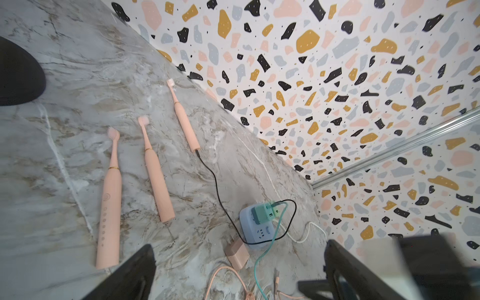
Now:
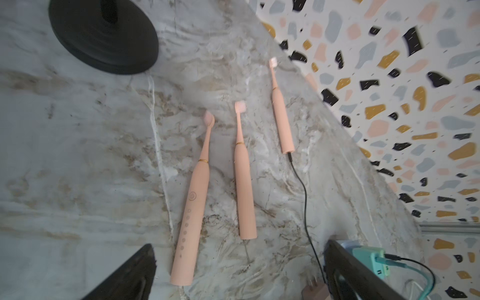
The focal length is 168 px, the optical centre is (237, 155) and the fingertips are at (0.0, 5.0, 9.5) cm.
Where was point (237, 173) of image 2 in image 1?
[150, 173]
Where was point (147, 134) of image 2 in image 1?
[46, 155]
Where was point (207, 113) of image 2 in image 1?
[110, 129]
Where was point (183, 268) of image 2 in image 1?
[106, 254]
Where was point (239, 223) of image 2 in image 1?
[159, 212]
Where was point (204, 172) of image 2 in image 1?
[115, 177]
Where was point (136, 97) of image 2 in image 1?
[27, 124]
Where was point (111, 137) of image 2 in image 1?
[3, 164]
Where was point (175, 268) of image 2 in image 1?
[99, 258]
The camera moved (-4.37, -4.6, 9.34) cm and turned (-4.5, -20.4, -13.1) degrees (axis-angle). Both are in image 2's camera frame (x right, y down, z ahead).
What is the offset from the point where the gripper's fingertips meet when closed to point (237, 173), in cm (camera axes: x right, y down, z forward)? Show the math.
Match in image 1: (150, 173)
Lens distortion: small
Without the rotation = (150, 173) rotated by (4.5, 20.4, 13.1) degrees = (216, 147)
Parallax in y = 147 - 173 = -26 px
Pixels from centre = 147 - 155 = -8 px
Depth = (focal length · move down - pixels from centre · move ahead) / parallax = (168 · (-4.6) - (-8) · 9.34) / (-26) = (-772.8 - (-74.72)) / (-26) = -698.08 / (-26) = 26.8 cm
Right of the camera ≈ 0.1 cm
Down from the camera ≈ 2.7 cm
Offset = (right, down, depth) - fingertips = (0.1, 2.7, 26.8) - (0.0, 5.0, 9.5) = (0.1, -2.3, 17.3) cm
Between the fingers? no
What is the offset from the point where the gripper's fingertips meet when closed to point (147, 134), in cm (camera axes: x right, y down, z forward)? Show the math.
Match in image 1: (46, 155)
Lens distortion: small
Without the rotation = (46, 155) rotated by (4.5, 20.4, 13.1) degrees = (150, 116)
Parallax in y = 116 - 134 = -18 px
Pixels from centre = 116 - 155 = -39 px
Depth = (focal length · move down - pixels from centre · move ahead) / parallax = (168 · (-4.6) - (-39) · 9.34) / (-18) = (-772.8 - (-364.26)) / (-18) = -408.54 / (-18) = 22.7 cm
Right of the camera ≈ -12.1 cm
Down from the camera ≈ -2.7 cm
Offset = (right, down, depth) - fingertips = (-12.1, -2.7, 22.7) - (0.0, 5.0, 9.5) = (-12.1, -7.7, 13.2) cm
Between the fingers? no
